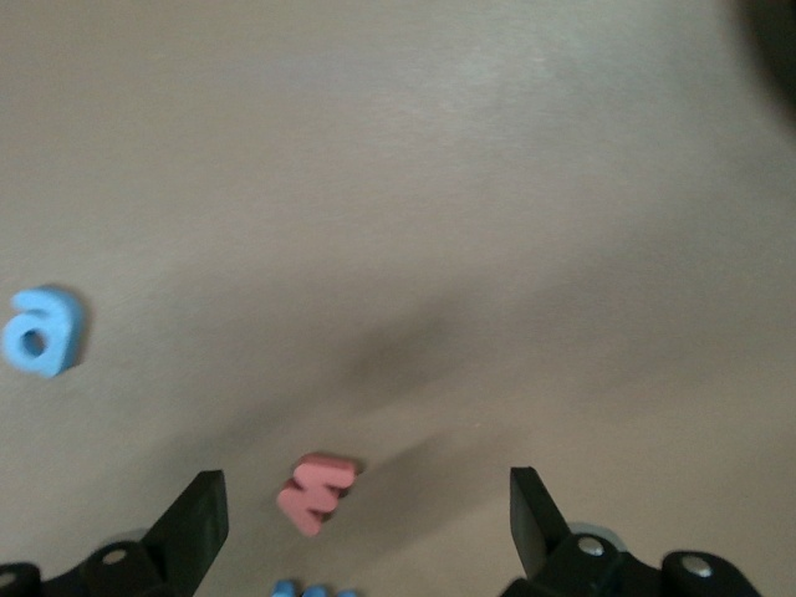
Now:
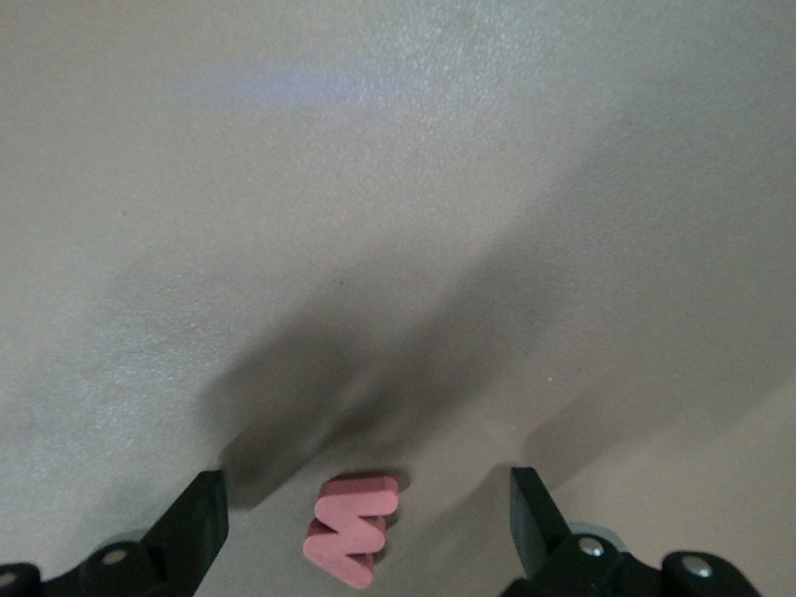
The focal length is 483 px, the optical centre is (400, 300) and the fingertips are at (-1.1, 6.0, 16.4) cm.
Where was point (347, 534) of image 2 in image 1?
[311, 494]
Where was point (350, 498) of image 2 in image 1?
[320, 469]
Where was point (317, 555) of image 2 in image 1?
[286, 504]
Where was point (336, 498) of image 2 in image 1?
[311, 467]
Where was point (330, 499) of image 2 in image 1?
[306, 467]
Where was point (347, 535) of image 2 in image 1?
[311, 495]
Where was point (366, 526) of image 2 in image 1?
[326, 492]
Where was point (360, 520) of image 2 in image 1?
[323, 487]
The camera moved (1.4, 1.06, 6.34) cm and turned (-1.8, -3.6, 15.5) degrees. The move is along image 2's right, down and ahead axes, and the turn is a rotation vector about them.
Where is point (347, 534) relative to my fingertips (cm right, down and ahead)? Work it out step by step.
In image 1: (311, 494)
Lens distortion: small
Corrected for the turn = (311, 494) rotated by (1.8, 3.6, -15.5) degrees = (394, 488)
Parallax in x = 394 - 347 = 47 px
Pixels from centre = 394 - 400 = -6 px
Depth = (focal length * move right - pixels from centre * move ahead) / parallax = (483 * 1.4 - (-6) * 6.34) / 47 = (676.2 - (-38.04)) / 47 = 714.24 / 47 = 15.2 cm
Right of the camera = (x - centre x) * depth / focal length = (347 - 400) * 15.2 / 483 = -1.7 cm
Down from the camera = (y - centre y) * depth / focal length = (534 - 300) * 15.2 / 483 = 7.4 cm
Offset = (right, down, depth) - fingertips = (-1.7, 7.4, 15.2) - (-1.1, 6.0, 16.4) = (-0.6, 1.4, -1.2) cm
Between the fingers? maybe
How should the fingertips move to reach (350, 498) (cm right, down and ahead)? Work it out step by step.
In image 1: (320, 469)
Lens distortion: small
Corrected for the turn = (320, 469) rotated by (1.8, 3.6, -15.5) degrees = (396, 462)
Parallax in x = 396 - 350 = 46 px
Pixels from centre = 396 - 400 = -4 px
Depth = (focal length * move right - pixels from centre * move ahead) / parallax = (483 * 1.4 - (-4) * 6.34) / 46 = (676.2 - (-25.36)) / 46 = 701.56 / 46 = 15.3 cm
Right of the camera = (x - centre x) * depth / focal length = (350 - 400) * 15.3 / 483 = -1.6 cm
Down from the camera = (y - centre y) * depth / focal length = (498 - 300) * 15.3 / 483 = 6.3 cm
Offset = (right, down, depth) - fingertips = (-1.6, 6.3, 15.3) - (-1.1, 6.0, 16.4) = (-0.5, 0.3, -1.1) cm
Between the fingers? yes
